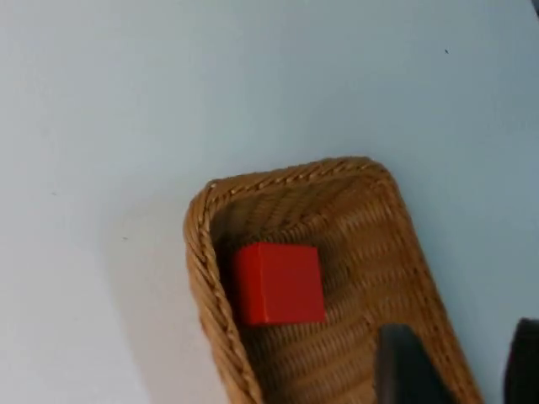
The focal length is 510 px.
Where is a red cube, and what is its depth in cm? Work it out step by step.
Location: (278, 288)
Opposite edges: (234, 284), (320, 281)
Size in the image = √((320 − 234)² + (284 − 281)²) = 86 px
Real size ≈ 6.0 cm
Distance = focal length × real size / size in the image = 510 × 6.0 / 86 = 35.6 cm
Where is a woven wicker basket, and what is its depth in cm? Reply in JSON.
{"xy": [339, 206], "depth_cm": 42.4}
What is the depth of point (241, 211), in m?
0.353
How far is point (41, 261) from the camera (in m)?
0.317
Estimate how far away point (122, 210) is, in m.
0.352
